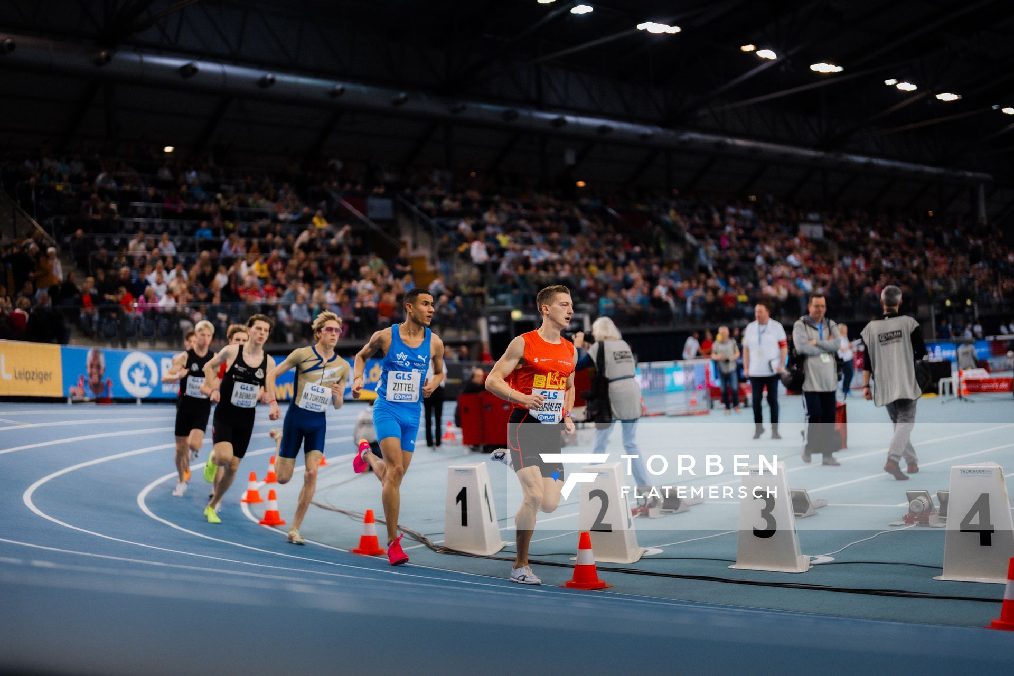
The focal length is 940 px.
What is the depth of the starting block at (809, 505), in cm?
799.6
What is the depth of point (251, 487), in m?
10.84
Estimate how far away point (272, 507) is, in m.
9.43
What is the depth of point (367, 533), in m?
7.70
